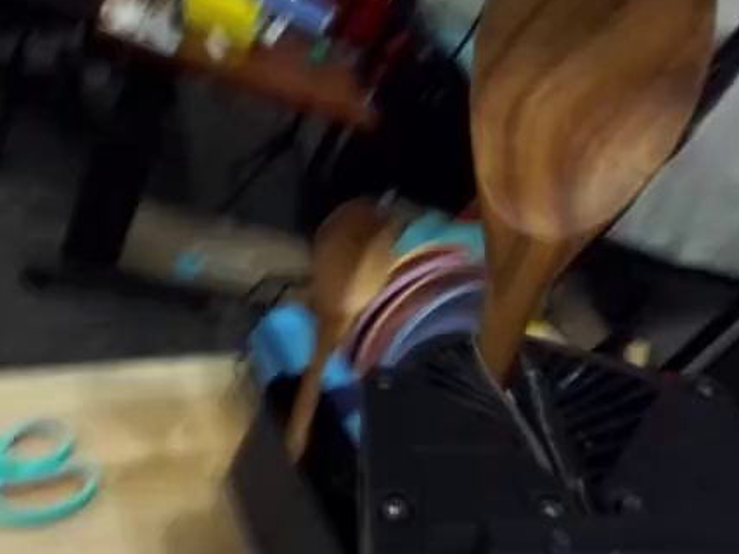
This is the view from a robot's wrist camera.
From the camera's point of view, is the surface at x=269, y=96 more than 3 m away?
=> no
Camera-to-surface at x=376, y=326 range?
=> 0.5 m
Identify whichever of the surface at x=691, y=272 and the surface at x=263, y=118 lies farther from the camera.
=> the surface at x=263, y=118
Can you tell how much farther the camera is from the surface at x=203, y=248 than from the surface at x=156, y=397?
=> 1.5 m
Depth to the surface at x=37, y=139, please.
=> 2.2 m
Please estimate how far the surface at x=263, y=118 lies from the surface at x=691, y=272.
=> 2.3 m
